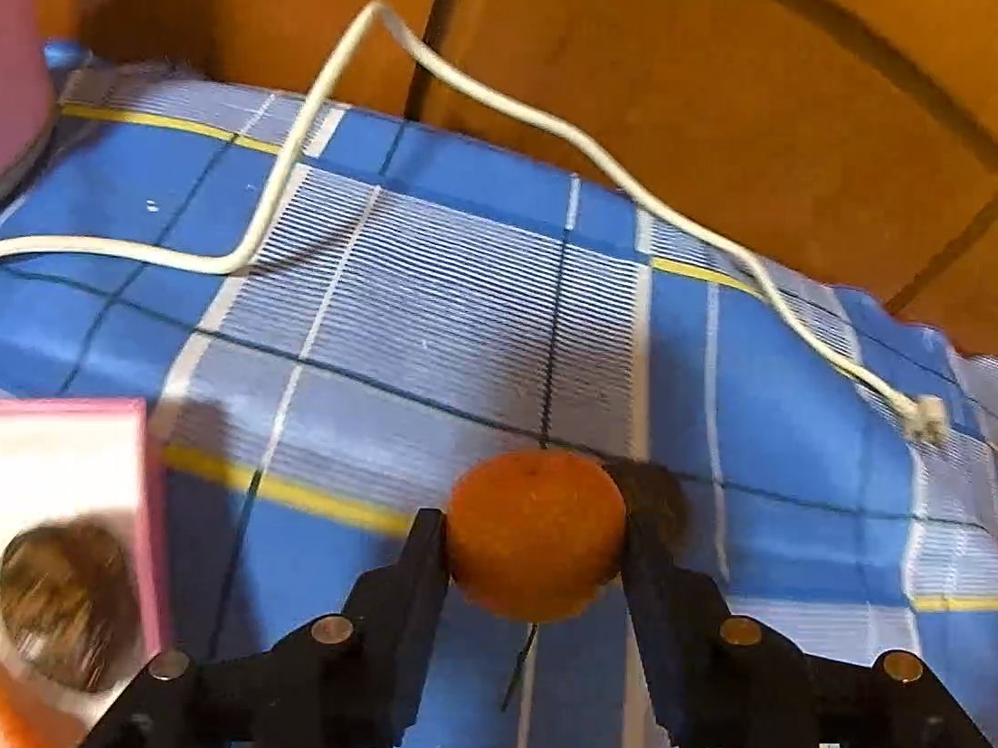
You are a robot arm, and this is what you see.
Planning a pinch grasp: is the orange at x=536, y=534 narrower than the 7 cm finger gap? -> yep
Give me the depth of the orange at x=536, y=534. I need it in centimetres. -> 10.1
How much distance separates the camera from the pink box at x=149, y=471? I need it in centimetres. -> 12.5
